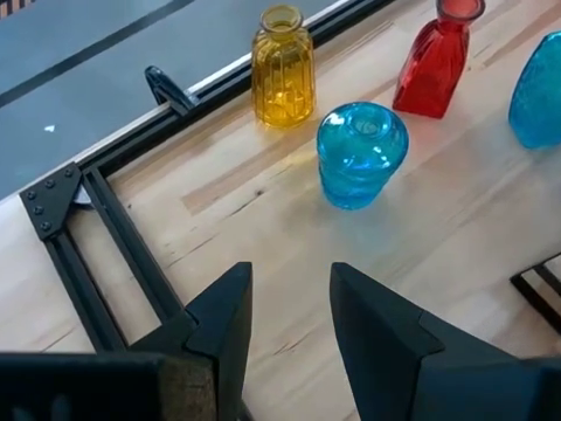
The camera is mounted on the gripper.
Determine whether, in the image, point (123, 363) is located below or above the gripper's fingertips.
In the image, point (123, 363) is below the gripper's fingertips.
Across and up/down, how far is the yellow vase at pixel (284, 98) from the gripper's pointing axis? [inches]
You'd move 0.4 in right and 1.4 in up.
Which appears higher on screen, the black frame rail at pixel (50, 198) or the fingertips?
In the picture, the black frame rail at pixel (50, 198) appears higher than the fingertips.
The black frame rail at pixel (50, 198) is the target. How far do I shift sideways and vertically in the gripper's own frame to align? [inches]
Move 8.3 in left and 2.1 in down.
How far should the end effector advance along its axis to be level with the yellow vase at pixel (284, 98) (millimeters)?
About 278 mm along the axis.
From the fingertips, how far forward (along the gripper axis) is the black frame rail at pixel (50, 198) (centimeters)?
Roughly 24.1 cm.
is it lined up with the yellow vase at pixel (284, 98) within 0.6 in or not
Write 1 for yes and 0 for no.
0
